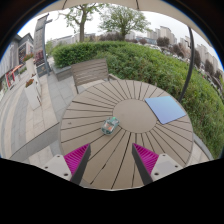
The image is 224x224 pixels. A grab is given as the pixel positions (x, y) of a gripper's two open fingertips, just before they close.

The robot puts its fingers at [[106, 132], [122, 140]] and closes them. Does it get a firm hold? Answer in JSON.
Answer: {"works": false, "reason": "finger_hits_object"}

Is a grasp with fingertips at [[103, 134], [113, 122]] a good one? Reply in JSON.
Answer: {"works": false, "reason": "finger_hits_object"}

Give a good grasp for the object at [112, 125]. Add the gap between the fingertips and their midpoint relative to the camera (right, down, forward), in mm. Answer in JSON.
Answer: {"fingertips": [[103, 122], [117, 129]], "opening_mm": 73, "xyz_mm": [-9, 64, 387]}

